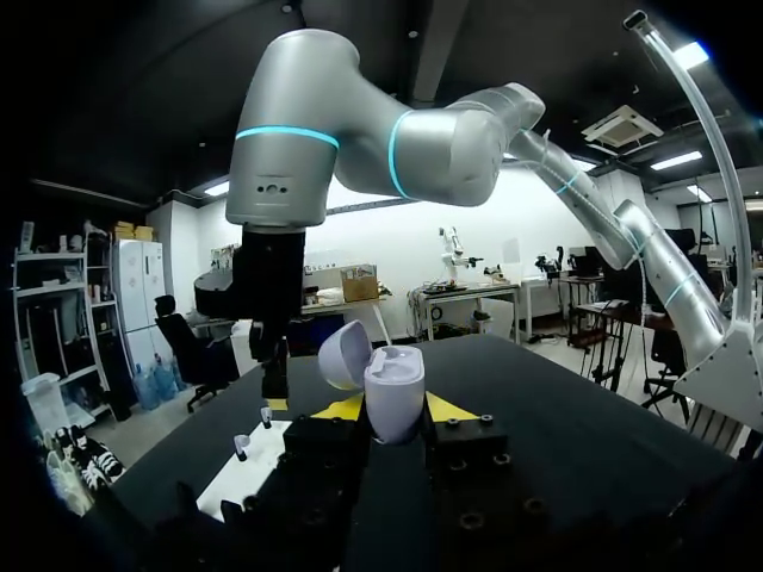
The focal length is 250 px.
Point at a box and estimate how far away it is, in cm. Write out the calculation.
Location: (359, 279)
Edge pixels: (343, 285), (377, 280)
Apparent size = √((377 − 343)² + (285 − 280)²) = 34 px
True size ≈ 34.3 cm
Distance = focal length × true size ÷ apparent size = 250 × 34.3 ÷ 34 = 252.2 cm
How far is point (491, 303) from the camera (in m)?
3.010
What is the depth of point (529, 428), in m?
0.247
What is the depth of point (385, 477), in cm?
21.0
